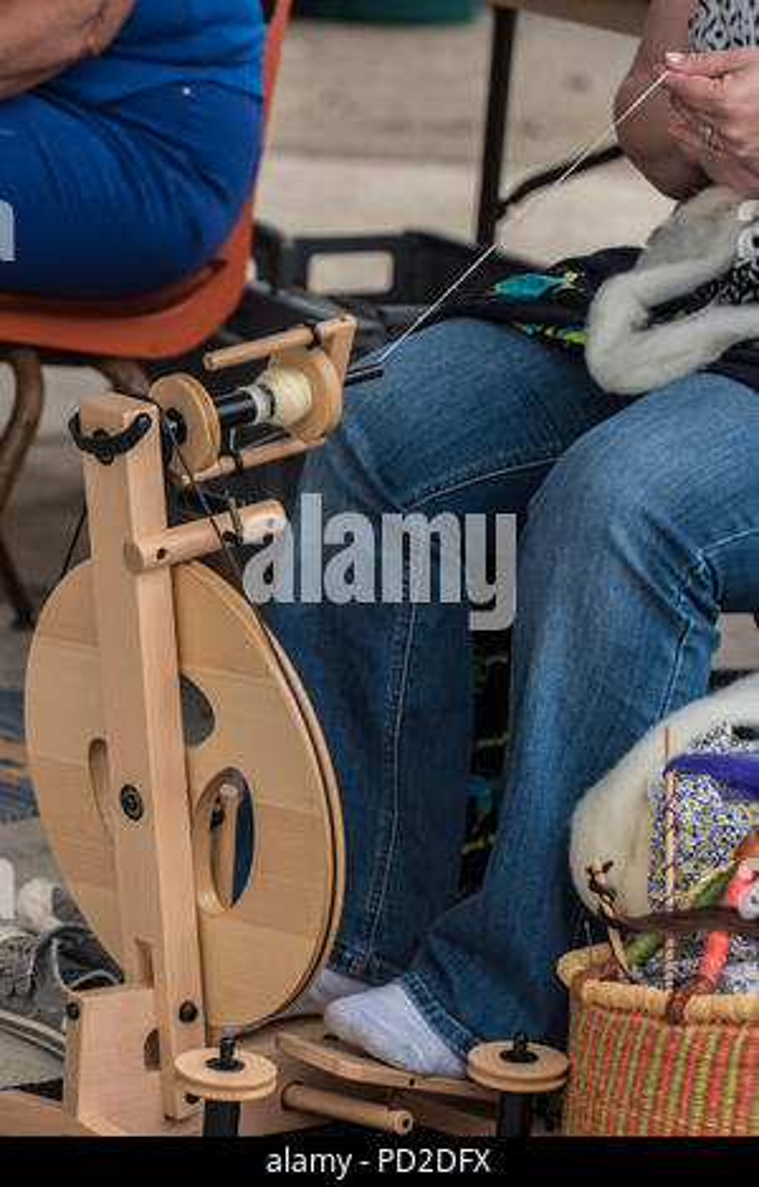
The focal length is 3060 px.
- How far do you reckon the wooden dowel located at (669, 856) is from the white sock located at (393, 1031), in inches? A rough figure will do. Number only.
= 13
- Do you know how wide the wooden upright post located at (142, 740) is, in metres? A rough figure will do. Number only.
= 0.06
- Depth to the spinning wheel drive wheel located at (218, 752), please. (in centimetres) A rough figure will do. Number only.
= 262
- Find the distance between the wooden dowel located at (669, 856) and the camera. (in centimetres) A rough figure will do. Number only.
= 255
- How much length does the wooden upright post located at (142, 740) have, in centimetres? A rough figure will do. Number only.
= 62
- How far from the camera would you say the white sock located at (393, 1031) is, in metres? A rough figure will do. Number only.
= 2.71
